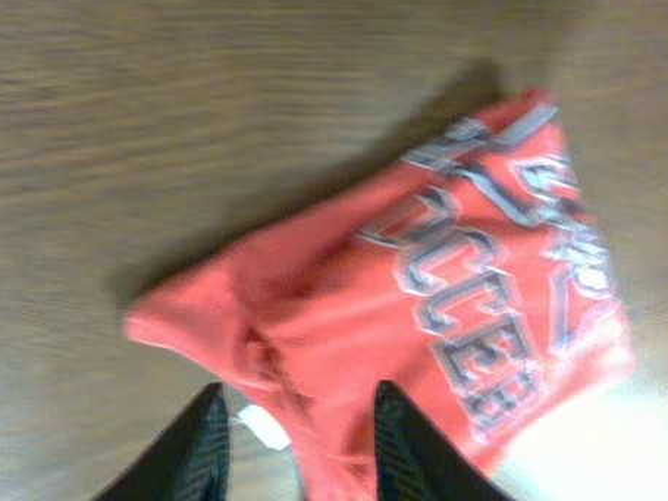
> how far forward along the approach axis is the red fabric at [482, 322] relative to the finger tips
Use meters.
0.135 meters
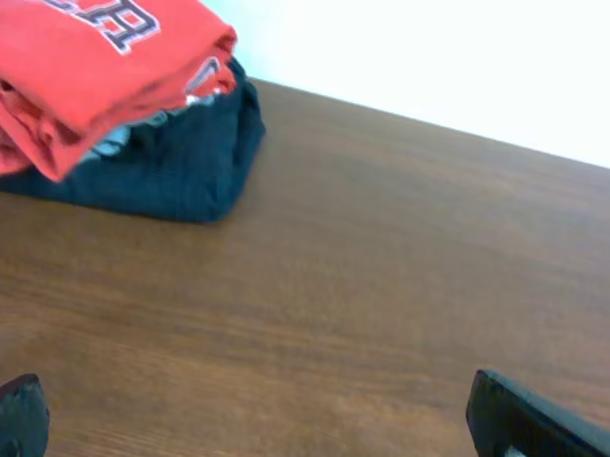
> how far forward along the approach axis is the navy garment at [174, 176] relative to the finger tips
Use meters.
0.227 meters
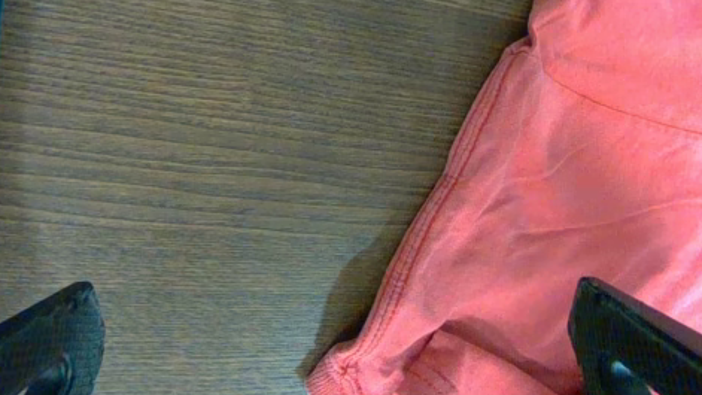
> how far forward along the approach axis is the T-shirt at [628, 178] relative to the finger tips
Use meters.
0.141 meters
